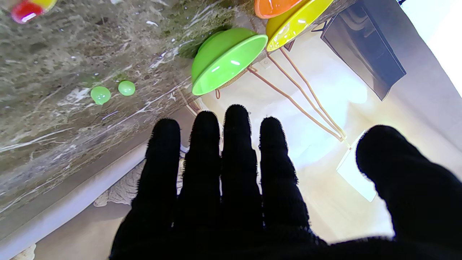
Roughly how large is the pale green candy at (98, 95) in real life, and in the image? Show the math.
Physical span ≈ 1.9 cm
Edge pixels: (93, 99), (107, 89)
Apparent span = √((107 − 93)² + (99 − 89)²) = 17 px
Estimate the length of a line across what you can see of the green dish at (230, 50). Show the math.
Physical span ≈ 11.2 cm
Edge pixels: (192, 79), (254, 32)
Apparent span = √((254 − 192)² + (79 − 32)²) = 78 px
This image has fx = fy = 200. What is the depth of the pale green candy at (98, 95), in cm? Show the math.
Distance = focal length × physical span ÷ apparent span = 200 × 1.9 ÷ 17 = 22.4 cm
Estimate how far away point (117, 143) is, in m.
0.500
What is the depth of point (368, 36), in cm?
104.4
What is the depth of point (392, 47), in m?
1.062
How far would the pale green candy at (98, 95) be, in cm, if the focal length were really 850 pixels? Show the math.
Distance = focal length × physical span ÷ apparent span = 850 × 1.9 ÷ 17 = 95.0 cm
